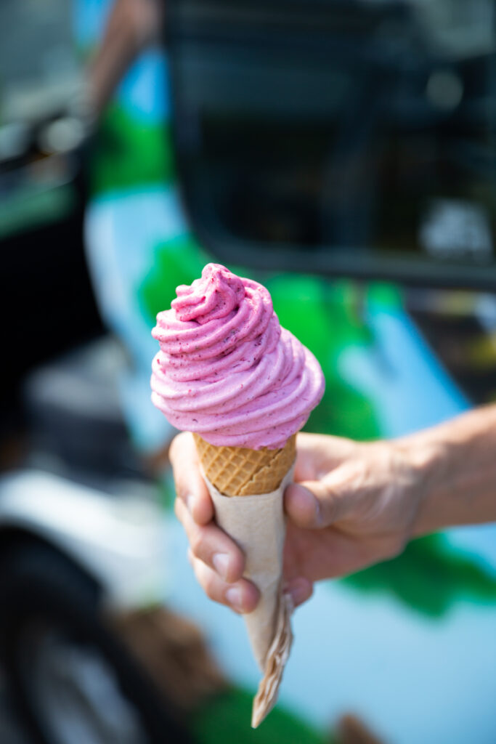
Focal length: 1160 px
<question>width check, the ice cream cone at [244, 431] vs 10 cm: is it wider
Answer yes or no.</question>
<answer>no</answer>
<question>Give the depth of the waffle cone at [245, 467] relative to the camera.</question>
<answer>about 61.5 cm</answer>
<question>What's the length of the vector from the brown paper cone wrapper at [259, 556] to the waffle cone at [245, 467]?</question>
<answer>about 5.0 cm</answer>
